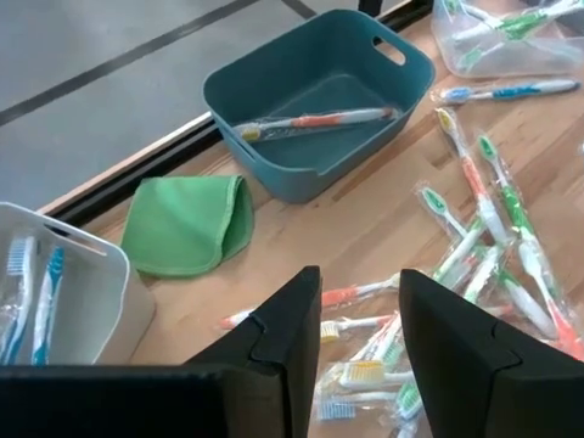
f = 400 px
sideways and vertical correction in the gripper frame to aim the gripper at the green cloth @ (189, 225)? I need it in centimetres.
13.2 centimetres left / 7.0 centimetres down
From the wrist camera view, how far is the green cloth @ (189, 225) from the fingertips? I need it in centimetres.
roughly 28.2 centimetres
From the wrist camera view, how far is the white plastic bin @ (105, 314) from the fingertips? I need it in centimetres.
roughly 29.4 centimetres
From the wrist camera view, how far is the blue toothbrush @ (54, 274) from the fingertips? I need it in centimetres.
roughly 29.5 centimetres
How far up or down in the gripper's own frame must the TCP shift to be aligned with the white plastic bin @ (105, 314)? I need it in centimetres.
12.8 centimetres down
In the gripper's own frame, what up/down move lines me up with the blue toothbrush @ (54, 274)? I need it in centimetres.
8.7 centimetres down
